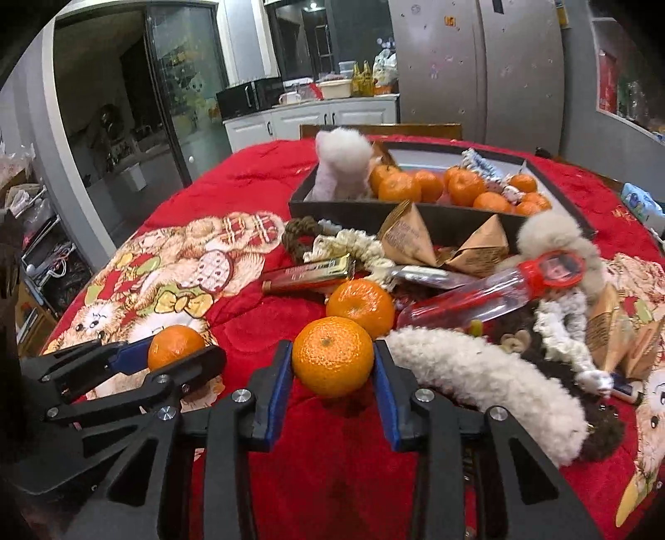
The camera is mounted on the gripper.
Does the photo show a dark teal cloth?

nope

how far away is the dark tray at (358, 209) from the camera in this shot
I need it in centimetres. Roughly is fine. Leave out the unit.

21

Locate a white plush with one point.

(342, 168)

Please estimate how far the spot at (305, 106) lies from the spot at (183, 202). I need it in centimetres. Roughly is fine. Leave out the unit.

151

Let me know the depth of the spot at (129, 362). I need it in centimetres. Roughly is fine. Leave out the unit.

11

